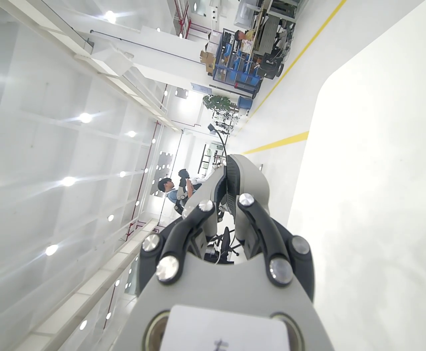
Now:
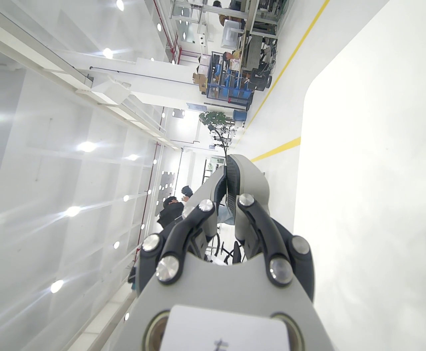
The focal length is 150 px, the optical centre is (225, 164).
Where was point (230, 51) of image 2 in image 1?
[243, 30]
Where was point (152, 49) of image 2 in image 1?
[160, 18]
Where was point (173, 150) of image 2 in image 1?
[173, 131]
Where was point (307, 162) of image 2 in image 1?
[310, 161]
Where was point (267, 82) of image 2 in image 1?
[278, 70]
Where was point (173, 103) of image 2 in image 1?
[177, 81]
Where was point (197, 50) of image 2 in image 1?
[208, 25]
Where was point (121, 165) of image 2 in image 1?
[119, 140]
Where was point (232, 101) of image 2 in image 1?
[239, 86]
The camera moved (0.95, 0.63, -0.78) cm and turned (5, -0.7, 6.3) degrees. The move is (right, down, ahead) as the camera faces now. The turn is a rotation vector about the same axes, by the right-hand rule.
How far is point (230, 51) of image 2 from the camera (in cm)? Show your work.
In image 1: (243, 30)
Lens distortion: small
With the camera's turn undone = (243, 30) rotated by (-5, 0.7, -6.3) degrees = (230, 51)
Disparity in x = 230 - 230 = 0 px, too small to triangulate
Depth by eye ≈ 402.8 cm
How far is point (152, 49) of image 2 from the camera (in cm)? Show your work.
In image 1: (160, 18)
Lens distortion: small
With the camera's turn undone = (160, 18) rotated by (-5, 0.7, -6.3) degrees = (153, 49)
Disparity in x = 153 - 152 = 1 px, too small to triangulate
Depth by eye ≈ 564.3 cm
